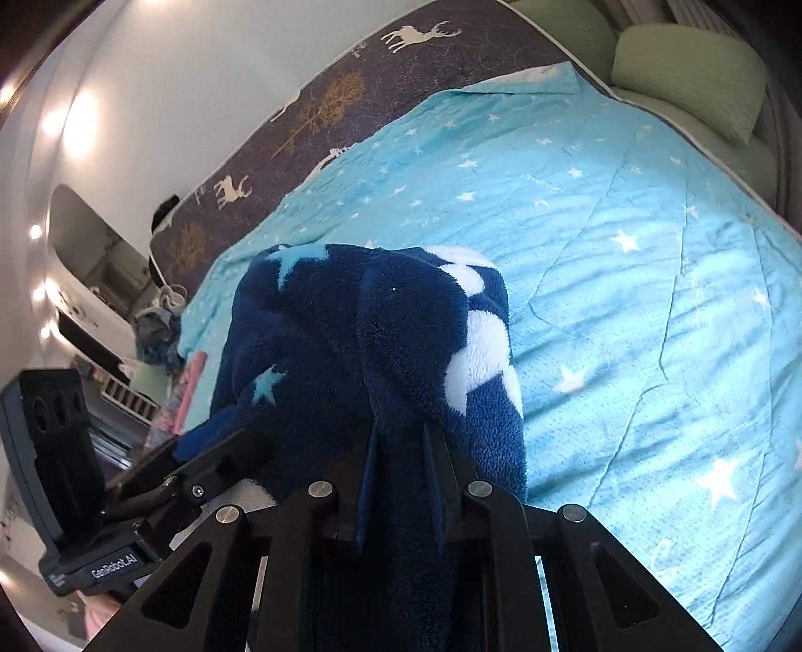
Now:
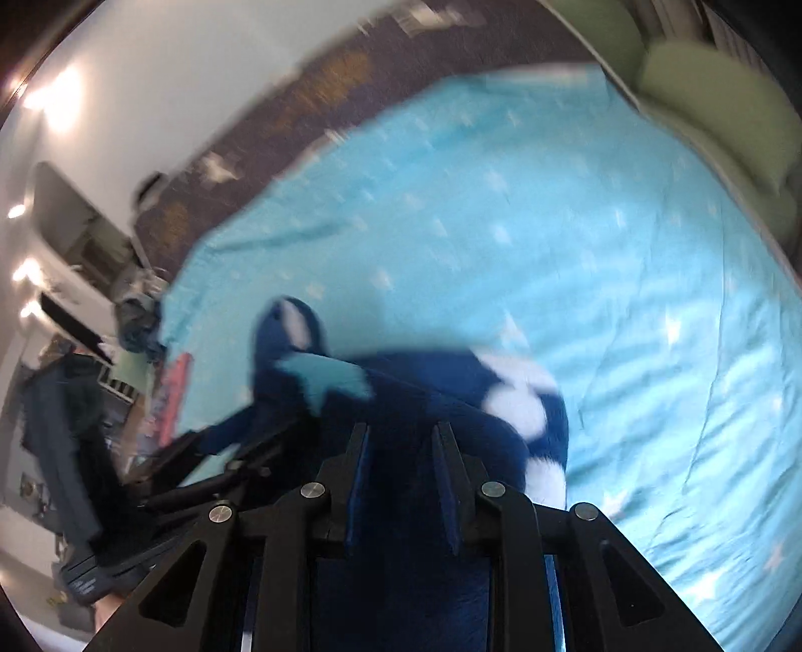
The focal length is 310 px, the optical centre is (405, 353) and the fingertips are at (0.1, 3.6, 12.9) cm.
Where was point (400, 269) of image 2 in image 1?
[382, 235]
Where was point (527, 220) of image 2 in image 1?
[490, 183]
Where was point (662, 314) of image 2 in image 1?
[615, 231]
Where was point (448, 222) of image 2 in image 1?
[423, 195]
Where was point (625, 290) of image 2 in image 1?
[577, 218]
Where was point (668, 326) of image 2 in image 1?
[622, 239]
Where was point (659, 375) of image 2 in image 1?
[612, 273]
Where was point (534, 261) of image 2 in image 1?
[492, 208]
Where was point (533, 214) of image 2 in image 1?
[496, 178]
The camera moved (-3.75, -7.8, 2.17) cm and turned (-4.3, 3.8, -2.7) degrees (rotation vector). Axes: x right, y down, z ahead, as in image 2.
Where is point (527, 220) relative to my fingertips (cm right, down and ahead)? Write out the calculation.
In image 1: (490, 183)
Lens distortion: too large to triangulate
Depth ≈ 27.6 cm
Right of the camera ≈ 12.4 cm
Down from the camera ≈ -13.5 cm
From the fingertips = (right, down, depth) - fingertips = (12.4, -13.5, 27.6) - (0.1, 3.6, 12.9) = (12.3, -17.1, 14.7) cm
Between the fingers? no
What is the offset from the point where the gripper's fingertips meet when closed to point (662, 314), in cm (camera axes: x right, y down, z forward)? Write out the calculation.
In image 1: (615, 231)
Lens distortion: too large to triangulate
Depth ≈ 17.8 cm
Right of the camera ≈ 20.1 cm
Down from the camera ≈ -3.1 cm
From the fingertips = (right, down, depth) - fingertips = (20.1, -3.1, 17.8) - (0.1, 3.6, 12.9) = (20.0, -6.7, 4.9) cm
Between the fingers? no
